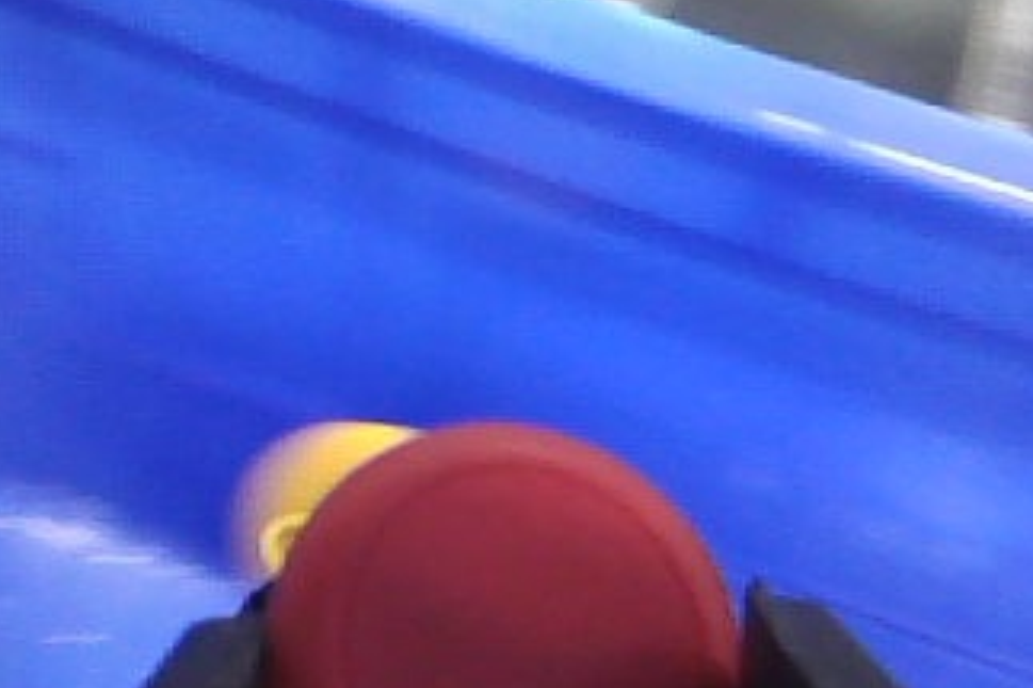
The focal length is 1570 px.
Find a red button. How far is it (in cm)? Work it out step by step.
Position in the image: (503, 625)
Endpoints: (270, 675), (740, 675)
Apparent size = 740 - 270 = 470 px
True size: about 3.2 cm
Depth = focal length * true size / apparent size = 1570 * 3.2 / 470 = 10.7 cm
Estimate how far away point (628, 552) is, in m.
0.109
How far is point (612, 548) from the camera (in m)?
0.109
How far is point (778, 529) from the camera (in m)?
0.328
